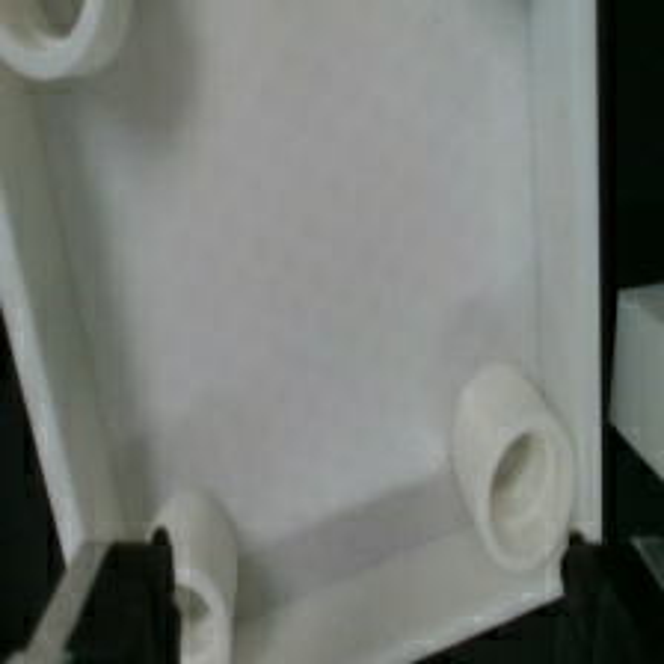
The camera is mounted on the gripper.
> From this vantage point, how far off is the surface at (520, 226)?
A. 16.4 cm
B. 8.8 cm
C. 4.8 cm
A.
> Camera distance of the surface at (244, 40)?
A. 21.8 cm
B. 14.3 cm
B.
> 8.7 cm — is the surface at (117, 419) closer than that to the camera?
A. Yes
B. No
B.
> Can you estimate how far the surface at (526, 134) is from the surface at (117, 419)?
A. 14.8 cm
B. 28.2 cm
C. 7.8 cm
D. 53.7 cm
A.
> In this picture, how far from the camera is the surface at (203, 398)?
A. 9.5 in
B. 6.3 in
B.
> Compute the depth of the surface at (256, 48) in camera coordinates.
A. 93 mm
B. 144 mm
B.
